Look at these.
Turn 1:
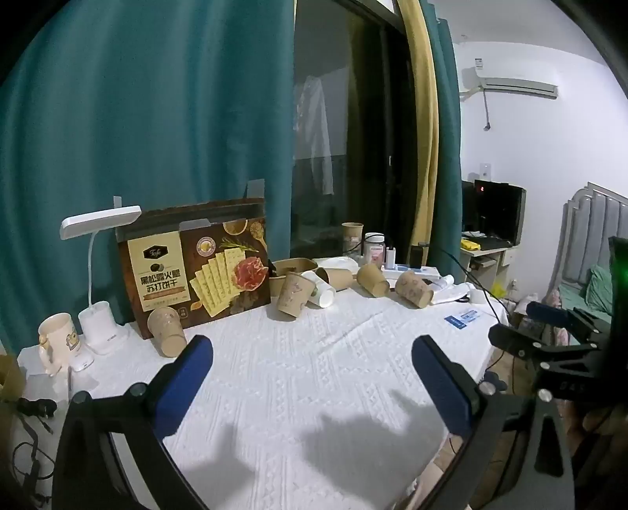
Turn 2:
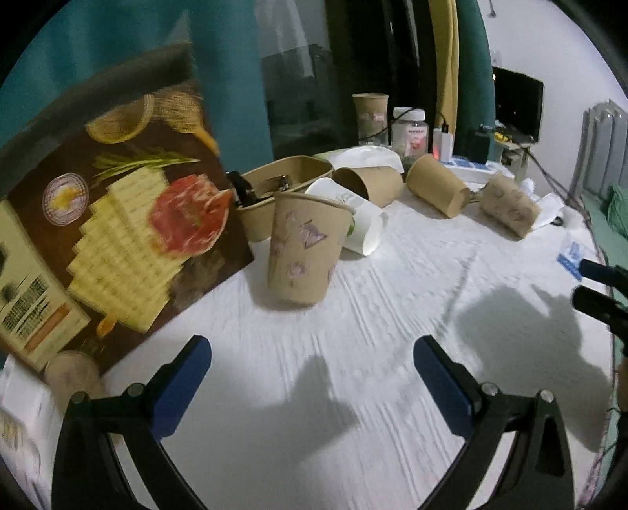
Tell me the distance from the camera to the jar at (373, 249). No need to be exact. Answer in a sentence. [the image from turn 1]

The camera is 79 centimetres from the jar at (373, 249).

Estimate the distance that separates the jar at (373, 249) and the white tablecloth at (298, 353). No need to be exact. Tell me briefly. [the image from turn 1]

Roughly 48 centimetres.

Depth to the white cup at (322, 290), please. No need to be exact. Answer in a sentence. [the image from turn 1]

It's 56 centimetres away.

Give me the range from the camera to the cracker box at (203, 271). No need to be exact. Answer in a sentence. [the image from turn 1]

It's roughly 47 centimetres from the lens.

